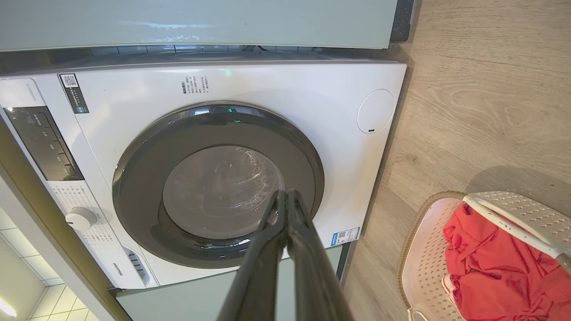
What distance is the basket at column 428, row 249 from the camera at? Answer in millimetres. 442
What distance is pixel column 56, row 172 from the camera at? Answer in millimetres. 442
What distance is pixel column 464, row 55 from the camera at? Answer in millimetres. 435
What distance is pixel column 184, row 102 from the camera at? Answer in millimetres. 445
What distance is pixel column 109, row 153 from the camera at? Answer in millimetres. 450
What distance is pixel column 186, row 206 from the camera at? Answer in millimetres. 575
